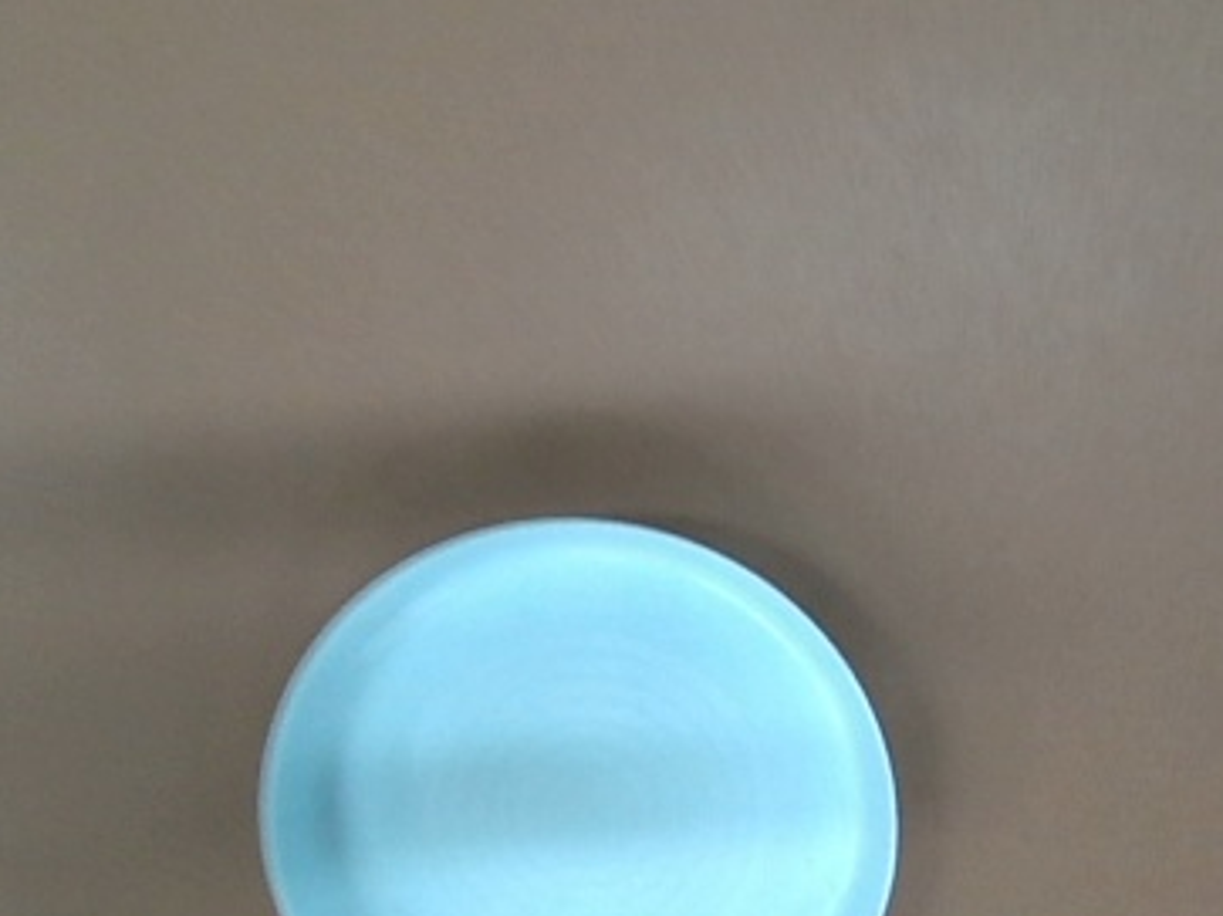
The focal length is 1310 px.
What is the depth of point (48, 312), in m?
0.36
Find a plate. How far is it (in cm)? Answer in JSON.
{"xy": [579, 792], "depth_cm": 39.4}
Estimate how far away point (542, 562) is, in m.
0.38
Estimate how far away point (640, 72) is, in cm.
35.1
